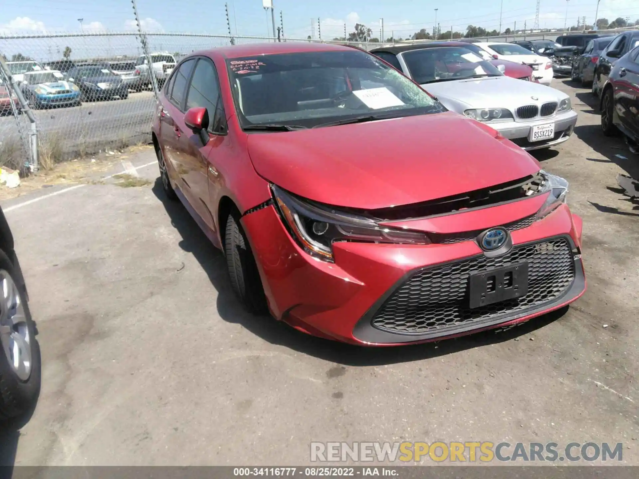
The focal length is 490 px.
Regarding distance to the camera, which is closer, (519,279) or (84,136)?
(519,279)

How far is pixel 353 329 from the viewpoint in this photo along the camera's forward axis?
2373 mm

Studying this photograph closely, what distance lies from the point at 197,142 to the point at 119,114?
6.16 meters

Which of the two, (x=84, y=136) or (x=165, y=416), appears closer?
(x=165, y=416)

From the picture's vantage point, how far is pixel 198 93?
156 inches

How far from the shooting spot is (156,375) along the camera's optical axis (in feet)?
8.77

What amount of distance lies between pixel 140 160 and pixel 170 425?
6.44 meters

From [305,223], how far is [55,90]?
7150 mm

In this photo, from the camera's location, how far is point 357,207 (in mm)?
2289

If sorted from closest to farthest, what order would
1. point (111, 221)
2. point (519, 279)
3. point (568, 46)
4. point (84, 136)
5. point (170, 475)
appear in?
point (170, 475) → point (519, 279) → point (111, 221) → point (84, 136) → point (568, 46)

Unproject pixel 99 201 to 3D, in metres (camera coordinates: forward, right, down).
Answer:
(5.79, -2.60, -0.45)

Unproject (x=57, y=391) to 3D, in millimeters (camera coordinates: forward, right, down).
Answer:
(2605, -1394, 810)

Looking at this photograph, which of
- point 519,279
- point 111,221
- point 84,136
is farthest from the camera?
point 84,136

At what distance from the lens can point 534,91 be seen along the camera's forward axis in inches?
241

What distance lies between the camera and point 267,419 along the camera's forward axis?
7.58ft

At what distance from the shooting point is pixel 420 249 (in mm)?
2277

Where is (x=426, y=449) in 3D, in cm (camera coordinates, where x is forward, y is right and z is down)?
(211, 46, 90)

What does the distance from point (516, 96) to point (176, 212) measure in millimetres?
4220

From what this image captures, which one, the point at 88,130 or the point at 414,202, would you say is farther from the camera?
the point at 88,130

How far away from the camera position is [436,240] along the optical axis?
2.30 meters

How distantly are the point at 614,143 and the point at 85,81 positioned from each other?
8273mm

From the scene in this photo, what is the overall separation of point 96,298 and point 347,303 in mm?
2159

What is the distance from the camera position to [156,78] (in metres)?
10.0
